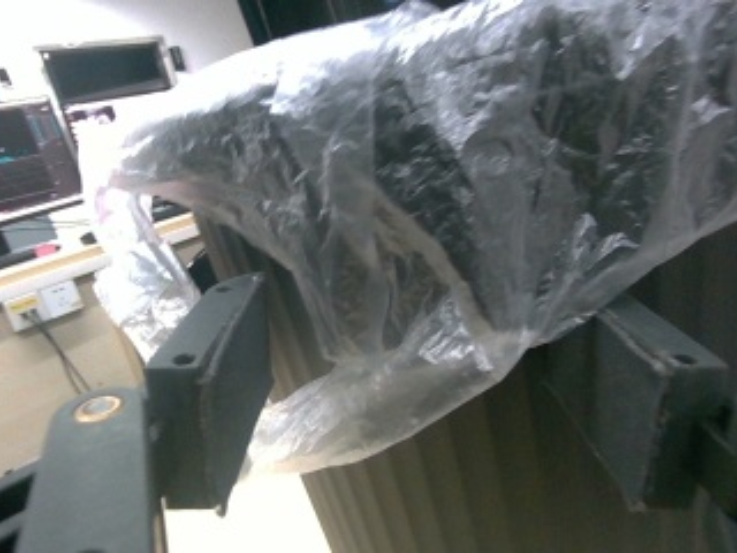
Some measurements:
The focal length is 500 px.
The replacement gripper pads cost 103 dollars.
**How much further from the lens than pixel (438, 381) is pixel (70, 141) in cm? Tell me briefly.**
The gap is 151.6 centimeters.

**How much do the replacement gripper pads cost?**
103 dollars

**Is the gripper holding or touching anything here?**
Its jaws are around the ribbed side of a container, at the edge of a clear plastic bag, but I can't tell whether they're gripping it.

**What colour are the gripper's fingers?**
Dark grey

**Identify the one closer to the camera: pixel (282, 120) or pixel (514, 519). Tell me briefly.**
That's pixel (282, 120).

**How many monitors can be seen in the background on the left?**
Two monitors can be seen on the left.

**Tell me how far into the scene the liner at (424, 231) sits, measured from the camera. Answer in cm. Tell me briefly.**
Maybe 8.3 centimeters.

